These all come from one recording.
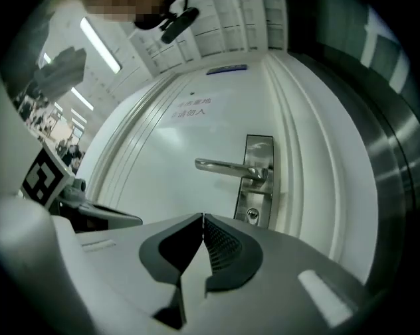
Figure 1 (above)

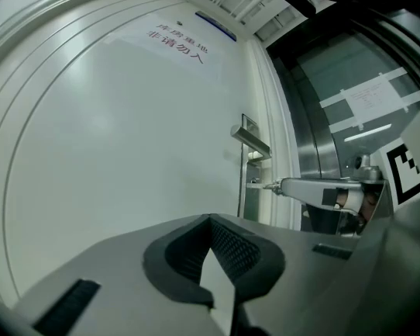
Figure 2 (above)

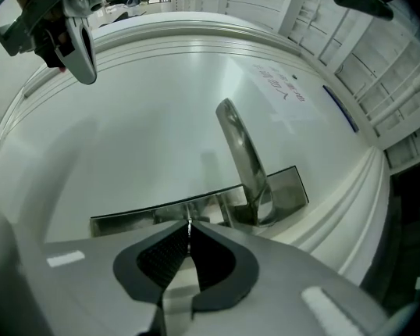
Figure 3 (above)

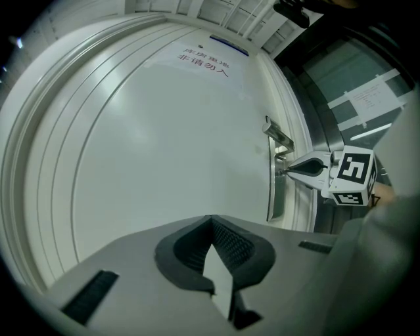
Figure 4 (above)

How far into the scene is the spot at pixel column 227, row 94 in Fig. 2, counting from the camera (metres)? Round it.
0.30
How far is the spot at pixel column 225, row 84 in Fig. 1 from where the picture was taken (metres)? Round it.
0.42
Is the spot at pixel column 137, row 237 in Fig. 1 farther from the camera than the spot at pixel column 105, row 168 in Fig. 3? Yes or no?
no
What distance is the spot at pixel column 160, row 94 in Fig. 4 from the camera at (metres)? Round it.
0.17
